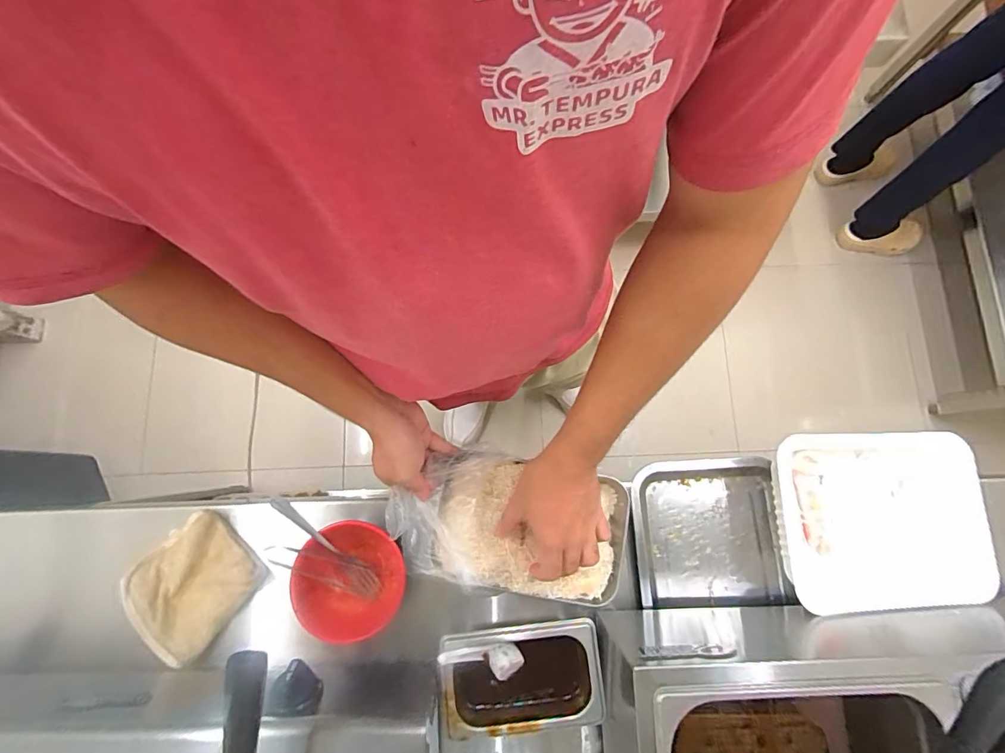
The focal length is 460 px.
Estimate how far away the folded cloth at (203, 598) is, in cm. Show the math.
Endpoints: (138, 636), (245, 541)
Physical size ≈ 17.3 cm
Size in the image = √((245 − 138)² + (636 − 541)²) = 143 px
Depth = focal length × physical size ÷ size in the image = 460 × 17.3 ÷ 143 = 55.7 cm
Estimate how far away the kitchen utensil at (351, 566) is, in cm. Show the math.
Endpoints: (269, 501), (379, 591)
Physical size ≈ 16.9 cm
Size in the image = √((379 − 269)² + (591 − 501)²) = 142 px
Depth = focal length × physical size ÷ size in the image = 460 × 16.9 ÷ 142 = 54.7 cm
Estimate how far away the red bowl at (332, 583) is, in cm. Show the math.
Endpoints: (347, 520), (347, 644)
Physical size ≈ 14.8 cm
Size in the image = 644 − 520 = 124 px
Depth = focal length × physical size ÷ size in the image = 460 × 14.8 ÷ 124 = 54.9 cm
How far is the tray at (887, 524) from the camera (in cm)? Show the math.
Endpoints: (780, 532), (991, 532)
Physical size ≈ 26.1 cm
Size in the image = 991 − 780 = 211 px
Depth = focal length × physical size ÷ size in the image = 460 × 26.1 ÷ 211 = 56.9 cm
